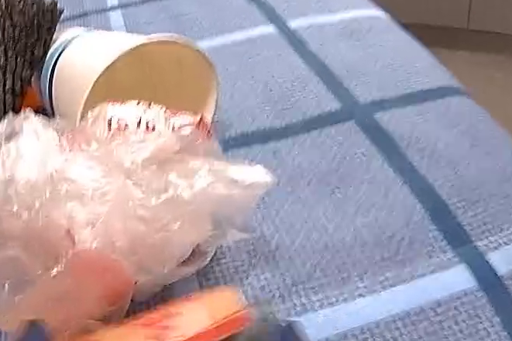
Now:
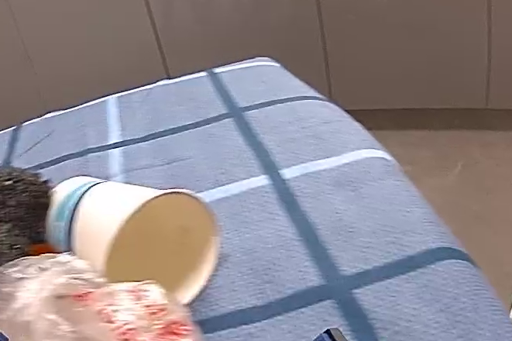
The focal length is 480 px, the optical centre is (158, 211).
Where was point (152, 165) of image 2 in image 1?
[153, 21]
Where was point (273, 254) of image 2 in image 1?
[289, 86]
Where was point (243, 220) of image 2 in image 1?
[254, 60]
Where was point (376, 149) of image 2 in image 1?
[376, 10]
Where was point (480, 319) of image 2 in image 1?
[498, 145]
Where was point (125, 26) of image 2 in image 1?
out of view
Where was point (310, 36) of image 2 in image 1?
out of view
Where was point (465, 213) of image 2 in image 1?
hidden
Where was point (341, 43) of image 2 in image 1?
out of view
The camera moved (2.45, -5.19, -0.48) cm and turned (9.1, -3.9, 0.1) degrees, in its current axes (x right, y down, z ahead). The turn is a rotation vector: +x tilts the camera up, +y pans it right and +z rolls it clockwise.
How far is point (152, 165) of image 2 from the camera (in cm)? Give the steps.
Same point in image 1: (153, 21)
Lens distortion: too large to triangulate
Depth by eye: about 35.7 cm
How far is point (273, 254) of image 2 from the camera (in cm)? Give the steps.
Same point in image 1: (289, 86)
Lens distortion: too large to triangulate
Depth by eye: about 25.2 cm
